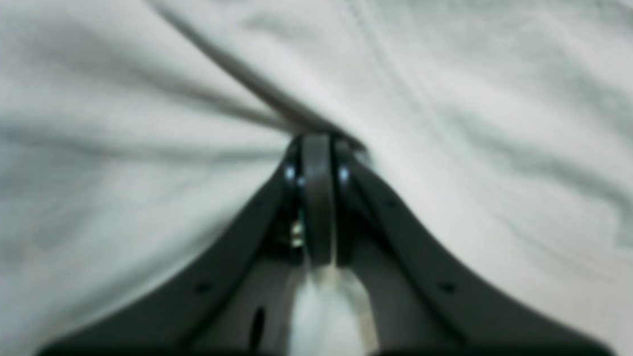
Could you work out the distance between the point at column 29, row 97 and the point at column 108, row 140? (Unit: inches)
roughly 1.1 in
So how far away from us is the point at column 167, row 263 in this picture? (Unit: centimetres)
roughly 11.7 cm
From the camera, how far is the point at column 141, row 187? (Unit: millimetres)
roughly 117 mm
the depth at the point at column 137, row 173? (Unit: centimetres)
roughly 11.6 cm
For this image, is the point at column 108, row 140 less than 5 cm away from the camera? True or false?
false
